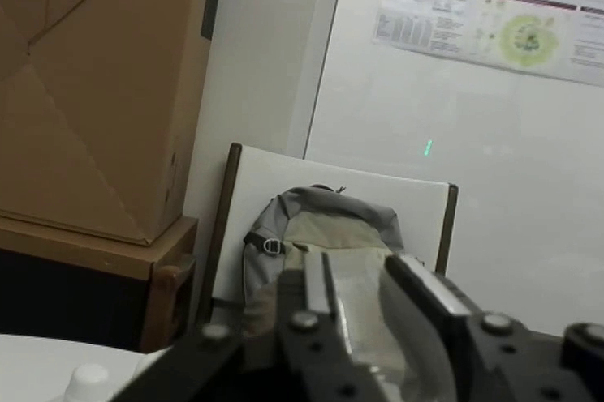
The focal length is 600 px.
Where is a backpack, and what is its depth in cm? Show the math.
Location: (315, 220)
Edges: (243, 252), (395, 214)
Size in pixels = √((395 - 243)² + (252 - 214)²) = 157 px
True size ≈ 27.8 cm
Distance from the camera = focal length · true size / size in pixels = 600 · 27.8 / 157 = 106.2 cm
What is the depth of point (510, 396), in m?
0.099
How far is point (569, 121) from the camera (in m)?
1.694
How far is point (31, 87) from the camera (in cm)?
89.2
